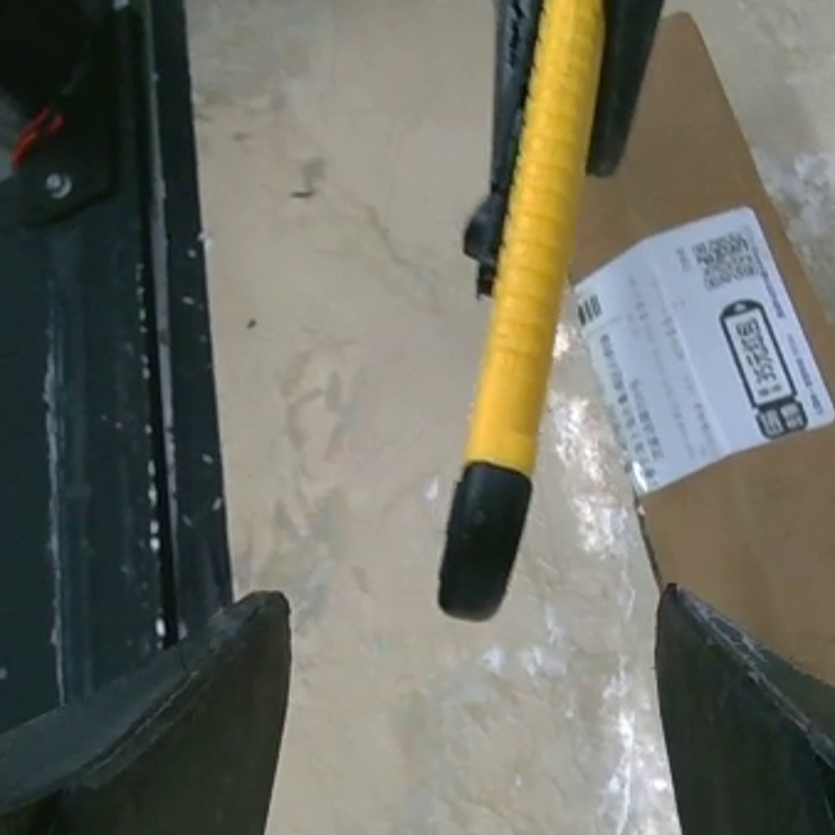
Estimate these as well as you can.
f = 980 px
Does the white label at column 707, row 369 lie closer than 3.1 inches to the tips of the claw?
Nope.
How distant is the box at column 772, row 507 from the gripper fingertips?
147 millimeters.
